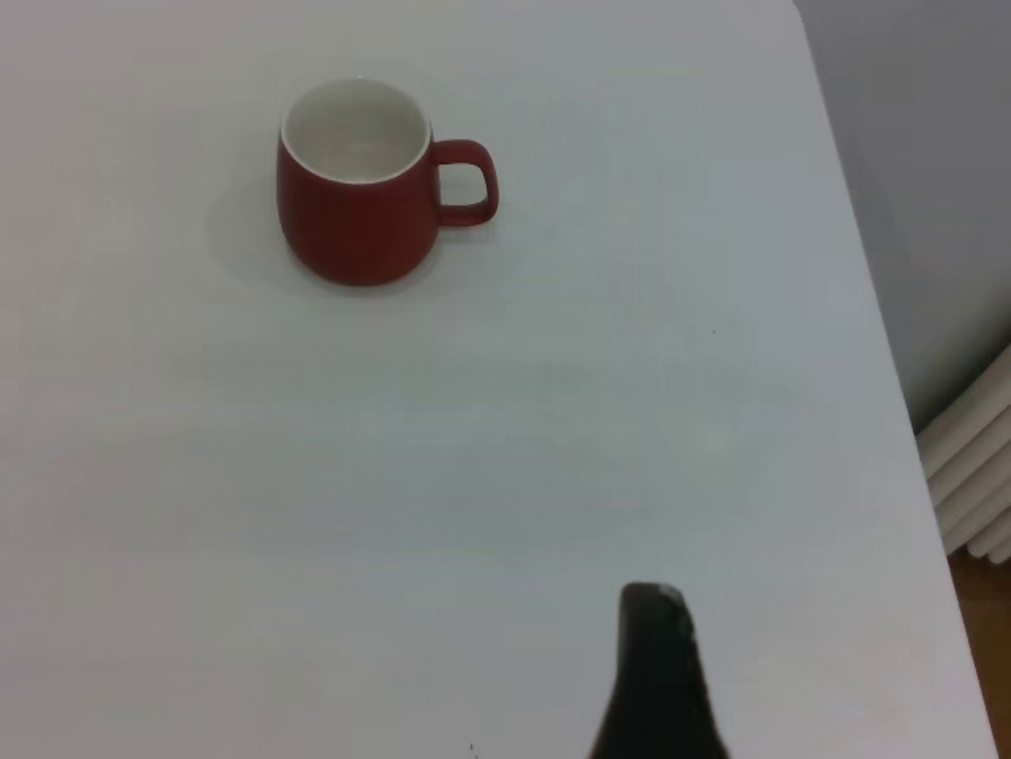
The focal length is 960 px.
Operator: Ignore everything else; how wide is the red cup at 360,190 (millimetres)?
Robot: 101 mm
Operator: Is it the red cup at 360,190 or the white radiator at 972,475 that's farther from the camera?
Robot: the white radiator
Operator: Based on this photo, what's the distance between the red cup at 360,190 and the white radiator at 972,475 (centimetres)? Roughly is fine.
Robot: 91 cm
